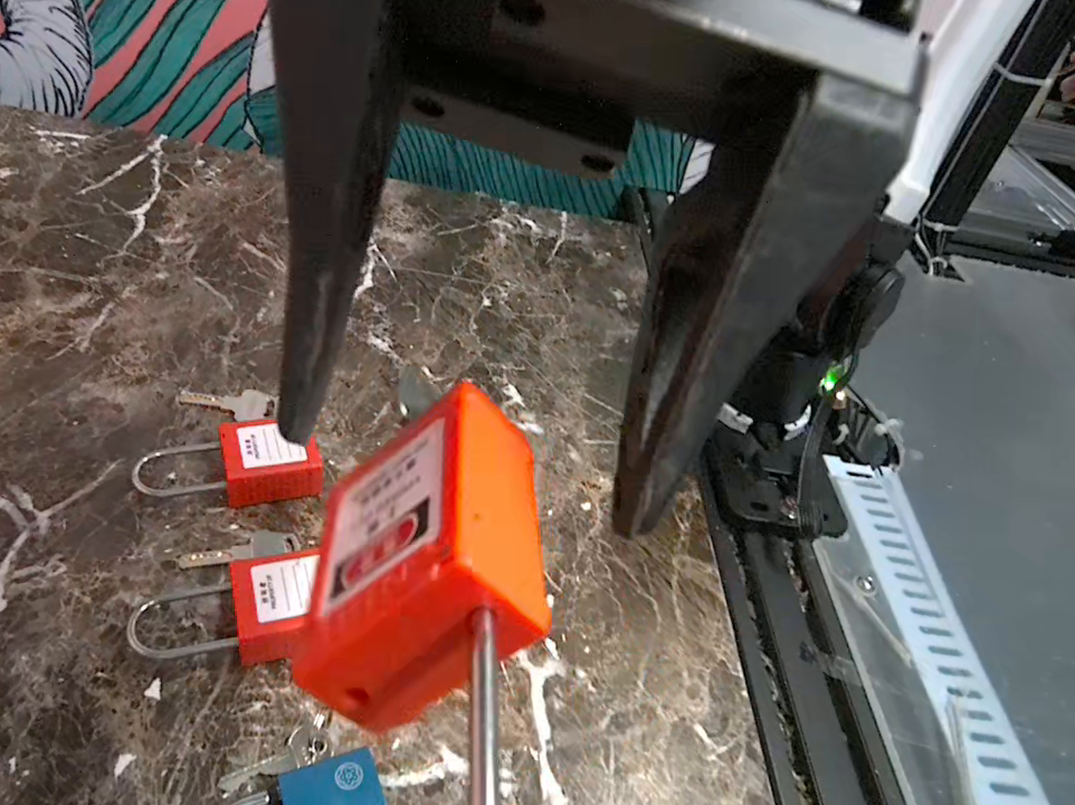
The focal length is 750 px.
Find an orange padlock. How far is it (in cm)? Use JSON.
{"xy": [429, 545], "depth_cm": 11.0}
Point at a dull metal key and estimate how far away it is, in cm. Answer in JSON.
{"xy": [250, 405], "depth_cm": 41.9}
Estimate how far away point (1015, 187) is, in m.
0.90
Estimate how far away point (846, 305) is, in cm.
40.3
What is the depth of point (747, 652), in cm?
36.3
